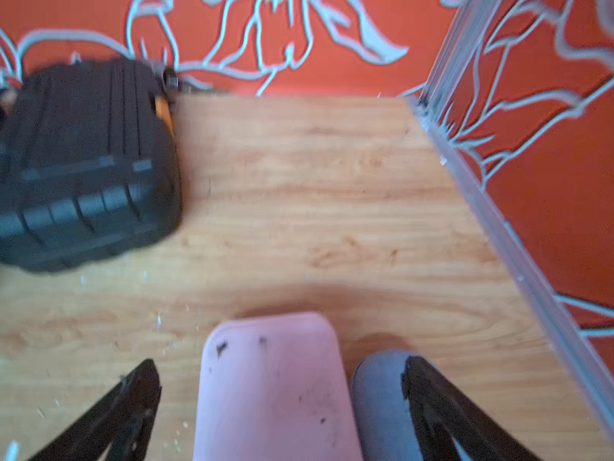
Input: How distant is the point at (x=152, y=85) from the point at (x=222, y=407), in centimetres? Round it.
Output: Somewhere around 30 cm.
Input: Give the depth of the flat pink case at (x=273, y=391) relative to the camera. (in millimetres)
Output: Depth: 155 mm.
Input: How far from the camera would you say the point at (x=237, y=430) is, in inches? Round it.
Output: Estimated at 6 in.
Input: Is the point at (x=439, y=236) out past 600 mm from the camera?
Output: No.
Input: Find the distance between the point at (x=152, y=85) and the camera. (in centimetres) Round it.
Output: Close to 27 cm.
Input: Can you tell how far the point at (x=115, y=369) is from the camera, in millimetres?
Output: 173 mm from the camera.
